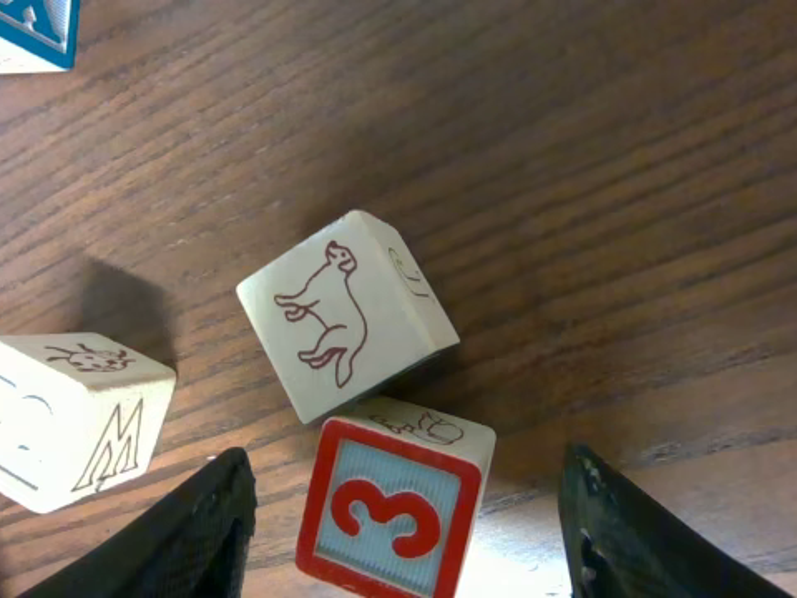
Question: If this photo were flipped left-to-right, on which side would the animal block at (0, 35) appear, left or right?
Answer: Right.

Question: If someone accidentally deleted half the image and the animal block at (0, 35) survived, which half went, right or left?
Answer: Right.

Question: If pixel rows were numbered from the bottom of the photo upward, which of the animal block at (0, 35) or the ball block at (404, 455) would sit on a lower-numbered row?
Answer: The ball block.

